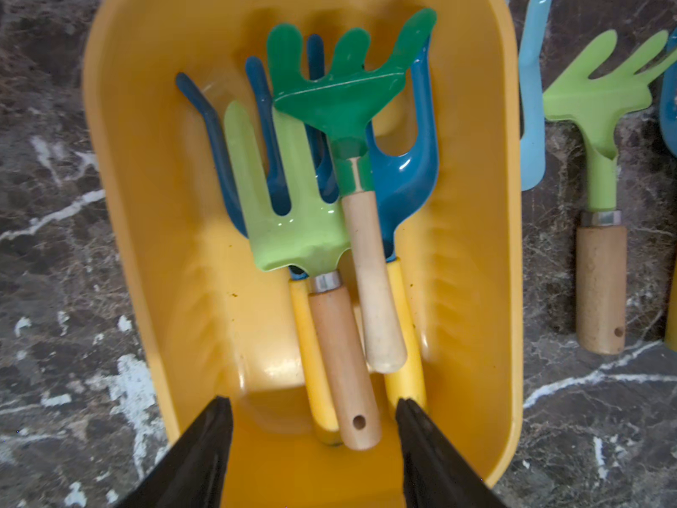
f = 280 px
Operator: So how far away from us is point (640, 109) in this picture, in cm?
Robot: 18.7 cm
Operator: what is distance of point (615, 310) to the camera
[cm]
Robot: 19.6 cm
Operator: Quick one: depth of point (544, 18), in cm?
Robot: 16.7 cm
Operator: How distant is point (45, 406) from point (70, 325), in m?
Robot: 0.056 m
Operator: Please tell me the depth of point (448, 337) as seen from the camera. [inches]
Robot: 7.1 in
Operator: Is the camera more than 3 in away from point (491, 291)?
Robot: yep
